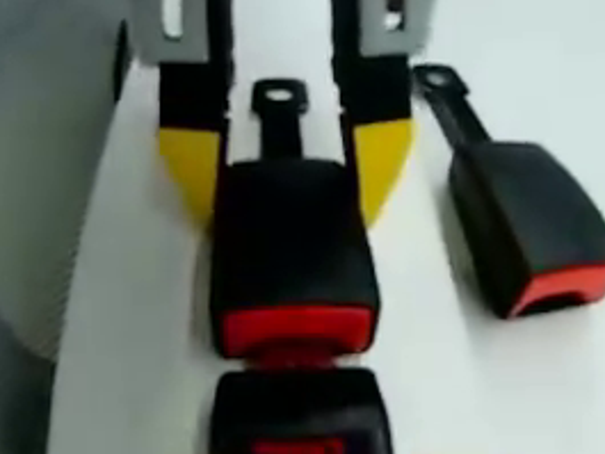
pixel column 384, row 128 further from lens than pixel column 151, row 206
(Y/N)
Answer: N
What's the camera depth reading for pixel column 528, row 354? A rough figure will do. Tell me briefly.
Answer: Around 16 cm.
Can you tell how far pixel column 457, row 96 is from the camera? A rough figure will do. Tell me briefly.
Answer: I'd say 24 cm.
